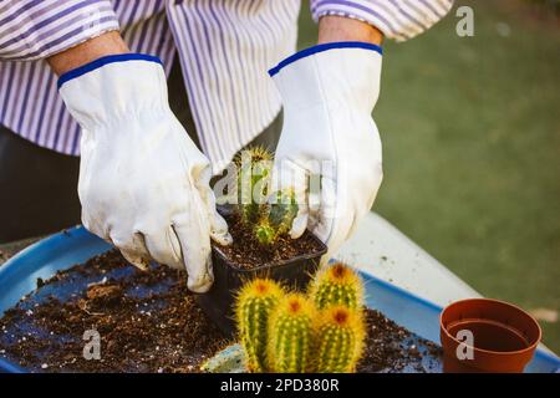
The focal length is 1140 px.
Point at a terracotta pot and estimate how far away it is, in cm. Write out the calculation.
Pixel: (488, 337)
Opposite edges: (441, 335), (539, 340)
Apparent size = sqrt((539 - 441)^2 + (340 - 335)^2) = 98 px
Actual size ≈ 8.1 cm
Depth = focal length * actual size / apparent size = 1140 * 8.1 / 98 = 94.2 cm
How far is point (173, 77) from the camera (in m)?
1.187
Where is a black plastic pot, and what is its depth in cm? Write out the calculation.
Pixel: (239, 276)
Opposite edges: (198, 302), (326, 250)
Apparent size = sqrt((326 - 198)^2 + (302 - 250)^2) = 138 px
Actual size ≈ 12.0 cm
Depth = focal length * actual size / apparent size = 1140 * 12.0 / 138 = 99.1 cm
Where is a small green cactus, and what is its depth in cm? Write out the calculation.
Pixel: (303, 323)
Opposite edges: (239, 333), (362, 315)
Apparent size = sqrt((362 - 239)^2 + (333 - 315)^2) = 124 px
Actual size ≈ 9.3 cm
Depth = focal length * actual size / apparent size = 1140 * 9.3 / 124 = 85.5 cm
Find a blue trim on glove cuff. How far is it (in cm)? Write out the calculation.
Pixel: (324, 49)
Opposite edges: (269, 70), (378, 46)
Apparent size = sqrt((378 - 269)^2 + (70 - 46)^2) = 112 px
Actual size ≈ 10.4 cm
Depth = focal length * actual size / apparent size = 1140 * 10.4 / 112 = 105.9 cm
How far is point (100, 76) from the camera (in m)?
0.978
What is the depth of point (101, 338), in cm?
99.8
